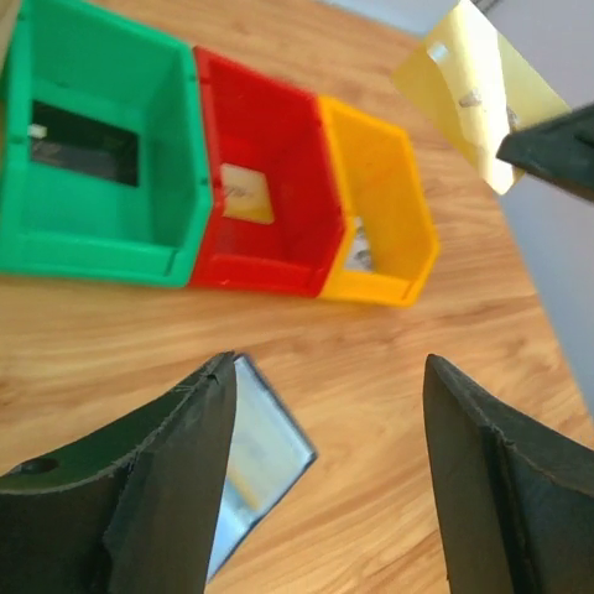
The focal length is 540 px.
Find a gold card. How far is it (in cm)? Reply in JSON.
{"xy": [468, 81], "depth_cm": 25.9}
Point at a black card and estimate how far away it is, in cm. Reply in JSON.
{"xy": [82, 145], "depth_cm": 39.6}
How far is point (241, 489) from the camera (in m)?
0.367
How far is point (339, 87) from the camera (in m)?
0.653
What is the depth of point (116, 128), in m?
0.420
